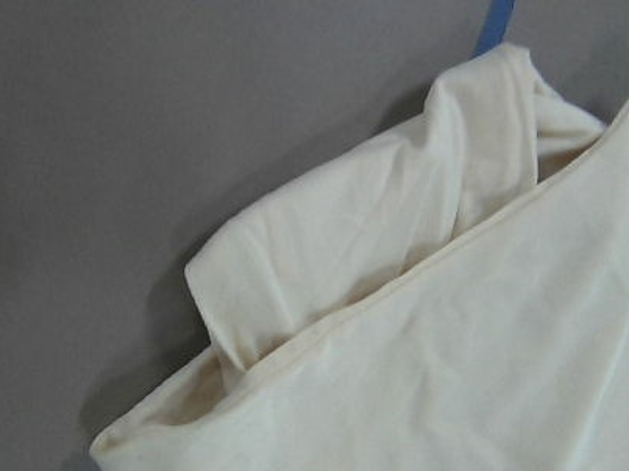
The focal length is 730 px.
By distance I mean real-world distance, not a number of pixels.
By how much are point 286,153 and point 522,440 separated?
14.3 centimetres

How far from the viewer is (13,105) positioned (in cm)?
21.1

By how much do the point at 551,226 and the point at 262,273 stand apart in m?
0.12

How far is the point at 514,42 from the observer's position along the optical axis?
0.29 m

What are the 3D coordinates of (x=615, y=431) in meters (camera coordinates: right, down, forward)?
(0.127, 0.083, 0.310)

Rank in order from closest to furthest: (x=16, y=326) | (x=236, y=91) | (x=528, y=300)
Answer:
(x=16, y=326) < (x=236, y=91) < (x=528, y=300)

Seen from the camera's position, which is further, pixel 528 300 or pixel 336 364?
pixel 528 300

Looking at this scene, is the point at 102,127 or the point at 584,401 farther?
the point at 584,401

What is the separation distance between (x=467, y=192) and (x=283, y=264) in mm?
80

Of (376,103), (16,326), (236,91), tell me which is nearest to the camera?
(16,326)

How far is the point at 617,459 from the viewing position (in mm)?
311

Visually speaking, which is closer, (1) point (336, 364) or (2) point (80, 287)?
(2) point (80, 287)

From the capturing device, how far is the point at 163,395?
0.23 metres

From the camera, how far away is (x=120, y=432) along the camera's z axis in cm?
22.1

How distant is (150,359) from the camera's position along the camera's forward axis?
0.754ft

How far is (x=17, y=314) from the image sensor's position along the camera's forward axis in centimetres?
21.3

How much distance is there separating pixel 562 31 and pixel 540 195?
0.230 ft

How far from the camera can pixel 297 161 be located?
249 millimetres

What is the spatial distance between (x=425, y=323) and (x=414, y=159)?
2.31 inches

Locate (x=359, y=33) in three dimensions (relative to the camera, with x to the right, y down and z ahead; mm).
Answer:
(16, -72, 259)

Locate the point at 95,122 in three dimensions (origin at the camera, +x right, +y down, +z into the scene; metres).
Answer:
(-0.067, -0.035, 0.221)

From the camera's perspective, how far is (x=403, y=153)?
254 mm

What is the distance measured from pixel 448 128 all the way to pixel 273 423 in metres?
0.12
